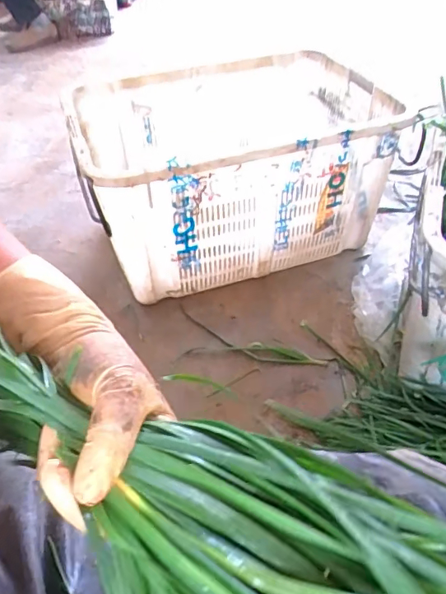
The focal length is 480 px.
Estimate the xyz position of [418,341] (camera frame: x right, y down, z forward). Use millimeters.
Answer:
(314, 72, 766)

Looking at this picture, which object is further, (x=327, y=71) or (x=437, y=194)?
(x=327, y=71)

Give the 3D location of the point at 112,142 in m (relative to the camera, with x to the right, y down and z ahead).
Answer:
(-0.280, -0.391, 1.206)

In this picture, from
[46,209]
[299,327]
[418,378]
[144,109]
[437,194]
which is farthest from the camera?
[46,209]

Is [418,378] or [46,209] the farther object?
[46,209]

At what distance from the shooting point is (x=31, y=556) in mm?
303

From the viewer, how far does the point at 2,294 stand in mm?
311

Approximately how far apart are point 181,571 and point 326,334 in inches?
32.57

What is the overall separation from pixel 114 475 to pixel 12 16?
7.280 ft

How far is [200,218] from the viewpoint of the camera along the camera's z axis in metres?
0.928

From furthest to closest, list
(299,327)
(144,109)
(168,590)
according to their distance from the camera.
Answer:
(144,109) > (299,327) > (168,590)

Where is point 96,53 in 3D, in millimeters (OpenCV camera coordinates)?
(-502, -970, 1891)

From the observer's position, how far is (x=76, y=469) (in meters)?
0.227

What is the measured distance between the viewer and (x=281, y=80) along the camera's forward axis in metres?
1.190

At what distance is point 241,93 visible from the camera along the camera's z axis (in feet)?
3.853

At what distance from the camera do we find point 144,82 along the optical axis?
3.653ft

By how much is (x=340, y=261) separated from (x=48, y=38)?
5.121ft

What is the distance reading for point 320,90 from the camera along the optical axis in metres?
1.180

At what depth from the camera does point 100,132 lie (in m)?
1.182

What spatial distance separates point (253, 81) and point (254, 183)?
16.25 inches

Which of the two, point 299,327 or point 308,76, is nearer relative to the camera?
point 299,327

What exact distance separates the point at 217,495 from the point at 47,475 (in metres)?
0.084

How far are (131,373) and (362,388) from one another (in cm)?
71.9
